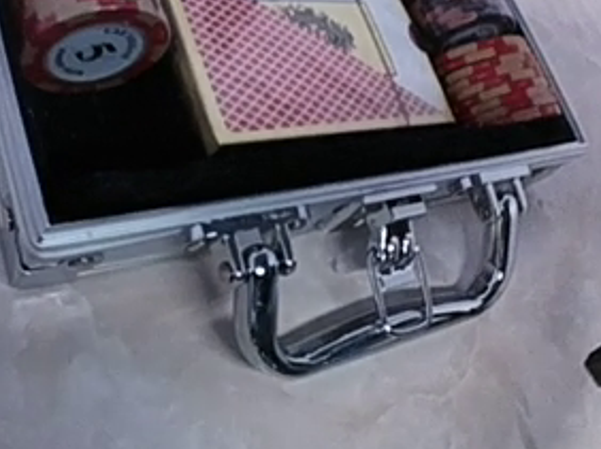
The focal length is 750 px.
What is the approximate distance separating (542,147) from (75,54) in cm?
15.8

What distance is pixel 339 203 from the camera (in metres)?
0.199

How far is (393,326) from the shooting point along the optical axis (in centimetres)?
21.2

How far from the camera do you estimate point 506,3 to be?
256 mm

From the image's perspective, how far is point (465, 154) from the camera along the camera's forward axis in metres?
0.229

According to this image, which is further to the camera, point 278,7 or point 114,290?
point 278,7

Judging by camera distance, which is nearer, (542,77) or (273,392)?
(273,392)

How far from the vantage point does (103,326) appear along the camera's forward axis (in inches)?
7.19

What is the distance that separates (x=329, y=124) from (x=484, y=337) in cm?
9.2

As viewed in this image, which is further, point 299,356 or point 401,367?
point 401,367

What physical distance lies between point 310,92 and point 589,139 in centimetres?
17.4

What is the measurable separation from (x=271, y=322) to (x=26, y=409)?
0.063 m

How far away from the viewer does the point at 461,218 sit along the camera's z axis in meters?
0.262

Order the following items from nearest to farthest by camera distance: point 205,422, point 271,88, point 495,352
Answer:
point 205,422, point 271,88, point 495,352

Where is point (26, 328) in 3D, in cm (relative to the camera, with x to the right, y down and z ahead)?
(-6.6, 2.5, 17.2)

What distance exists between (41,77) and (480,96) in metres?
0.139

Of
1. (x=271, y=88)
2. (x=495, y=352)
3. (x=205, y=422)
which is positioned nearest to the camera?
(x=205, y=422)

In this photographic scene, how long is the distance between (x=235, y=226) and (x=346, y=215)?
0.041 metres

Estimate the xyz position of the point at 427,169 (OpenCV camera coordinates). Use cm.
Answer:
(3.7, -1.6, 21.6)

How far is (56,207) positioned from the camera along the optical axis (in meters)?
0.155

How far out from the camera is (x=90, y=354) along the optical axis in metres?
0.178

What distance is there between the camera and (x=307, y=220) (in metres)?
0.191

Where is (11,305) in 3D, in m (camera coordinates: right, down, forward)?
(-0.070, 0.020, 0.172)
